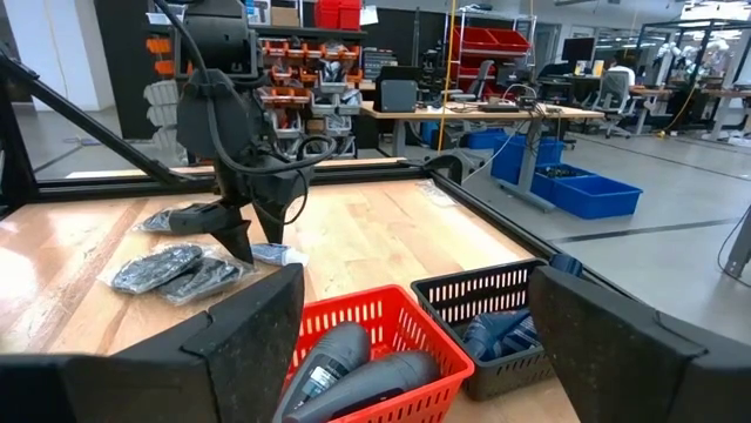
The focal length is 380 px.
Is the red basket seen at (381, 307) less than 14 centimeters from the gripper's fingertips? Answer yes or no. No.
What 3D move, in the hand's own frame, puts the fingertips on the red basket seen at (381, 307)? Left 0.7 centimeters, down 13.4 centimeters, forward 18.0 centimeters.
